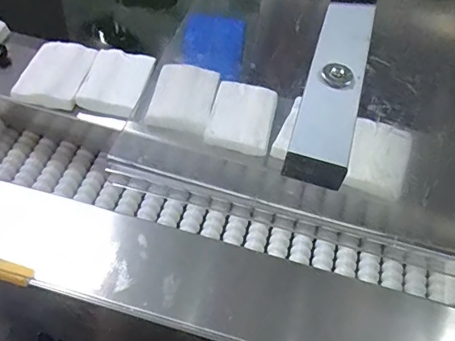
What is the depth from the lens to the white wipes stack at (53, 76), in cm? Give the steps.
Edges: (68, 42), (41, 106)
Physical size across the line of sight ≈ 8.6 cm
Size in the image = sqrt((68 - 41)^2 + (106 - 42)^2) = 69 px
Focal length ≈ 460 px
Depth = focal length * physical size / size in the image = 460 * 8.6 / 69 = 57.3 cm
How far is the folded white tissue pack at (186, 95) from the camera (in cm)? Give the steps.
Edges: (192, 65), (173, 130)
Physical size across the line of sight ≈ 8.0 cm
Size in the image = sqrt((192 - 173)^2 + (130 - 65)^2) = 68 px
Depth = focal length * physical size / size in the image = 460 * 8.0 / 68 = 54.1 cm
